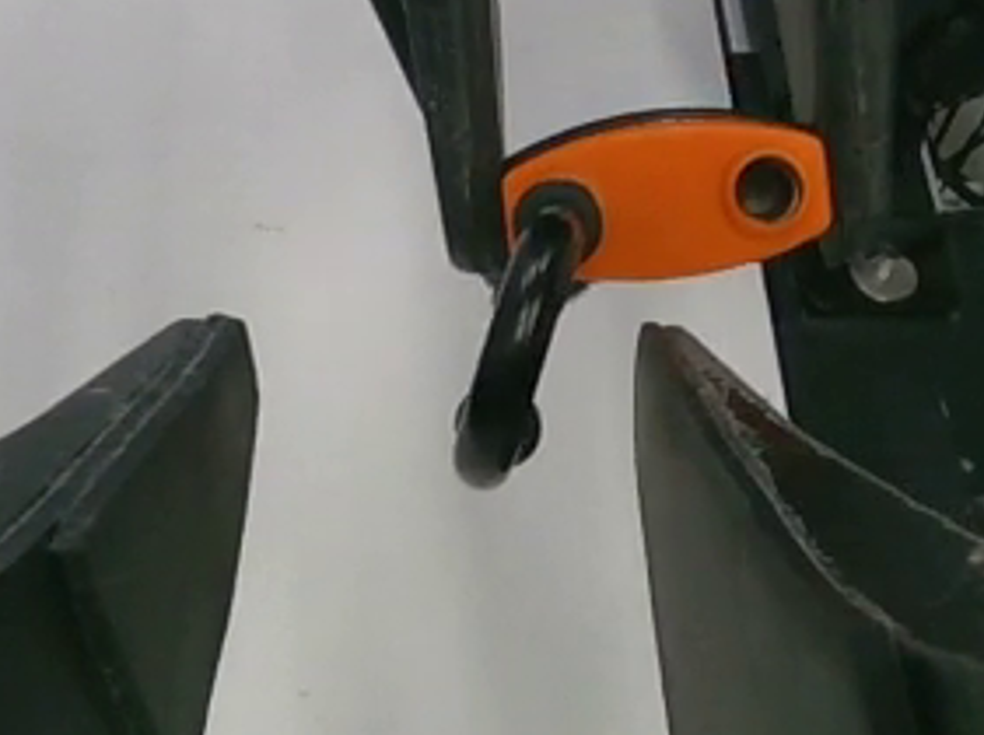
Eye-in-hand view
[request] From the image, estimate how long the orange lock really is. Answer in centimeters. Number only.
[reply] 4.1
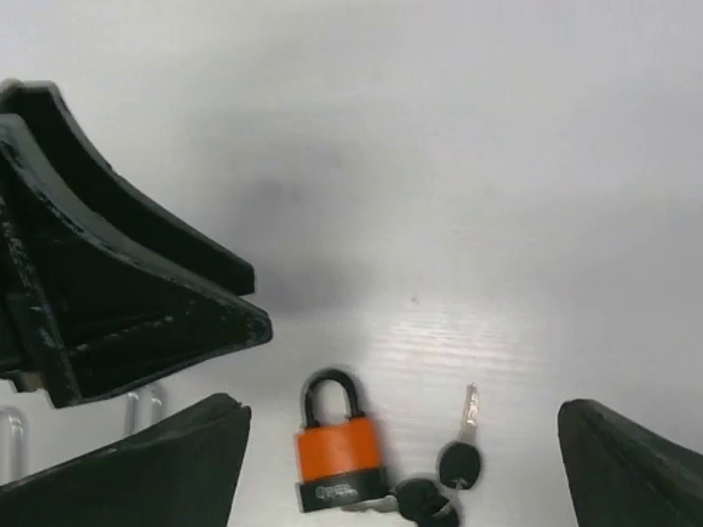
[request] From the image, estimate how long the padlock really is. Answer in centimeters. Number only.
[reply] 7.3
